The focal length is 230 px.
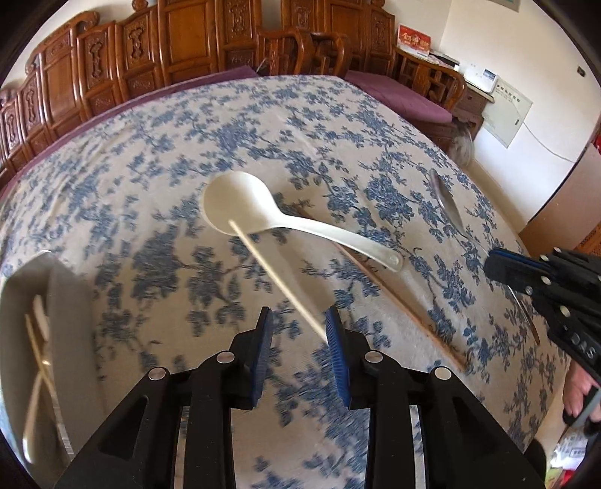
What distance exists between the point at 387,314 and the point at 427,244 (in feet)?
0.293

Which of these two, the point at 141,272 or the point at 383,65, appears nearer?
the point at 141,272

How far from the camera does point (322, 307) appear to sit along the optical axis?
160mm

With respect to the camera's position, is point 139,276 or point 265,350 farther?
point 139,276

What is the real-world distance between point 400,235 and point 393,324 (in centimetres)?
8.7

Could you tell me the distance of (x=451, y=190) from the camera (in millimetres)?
256

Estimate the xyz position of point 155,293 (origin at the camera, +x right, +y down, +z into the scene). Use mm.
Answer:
(-111, 29, 151)

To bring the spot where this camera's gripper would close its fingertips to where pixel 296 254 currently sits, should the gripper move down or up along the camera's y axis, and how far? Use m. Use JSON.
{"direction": "up", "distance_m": 0.036}

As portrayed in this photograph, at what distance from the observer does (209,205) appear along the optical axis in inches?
6.73

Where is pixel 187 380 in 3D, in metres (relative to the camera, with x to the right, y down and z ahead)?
(-0.041, 0.045, 0.068)

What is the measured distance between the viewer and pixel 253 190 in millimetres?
180

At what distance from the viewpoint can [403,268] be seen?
184 mm

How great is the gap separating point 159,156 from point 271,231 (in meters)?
0.197

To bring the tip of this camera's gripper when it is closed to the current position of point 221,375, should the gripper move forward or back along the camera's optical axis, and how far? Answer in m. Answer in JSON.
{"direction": "back", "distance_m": 0.064}

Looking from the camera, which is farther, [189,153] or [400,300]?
[189,153]

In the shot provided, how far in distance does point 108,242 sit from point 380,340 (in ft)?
0.846

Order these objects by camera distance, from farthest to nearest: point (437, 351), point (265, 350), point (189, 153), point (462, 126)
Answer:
point (462, 126) > point (189, 153) > point (437, 351) > point (265, 350)

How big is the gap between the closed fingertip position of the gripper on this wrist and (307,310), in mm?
28

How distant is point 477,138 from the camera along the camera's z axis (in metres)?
1.129

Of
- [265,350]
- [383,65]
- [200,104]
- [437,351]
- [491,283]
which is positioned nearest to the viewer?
[265,350]

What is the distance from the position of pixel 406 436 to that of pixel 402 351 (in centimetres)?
11.8

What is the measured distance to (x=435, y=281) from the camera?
0.589 feet

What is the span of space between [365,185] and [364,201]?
2.9cm

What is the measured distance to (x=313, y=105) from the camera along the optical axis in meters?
0.340

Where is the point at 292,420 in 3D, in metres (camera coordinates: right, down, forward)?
(-0.005, 0.103, 0.118)

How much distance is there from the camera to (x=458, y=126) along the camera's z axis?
1.070 m

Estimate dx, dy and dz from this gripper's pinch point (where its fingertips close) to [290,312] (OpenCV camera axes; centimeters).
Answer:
(-0.6, 0.4, 2.6)
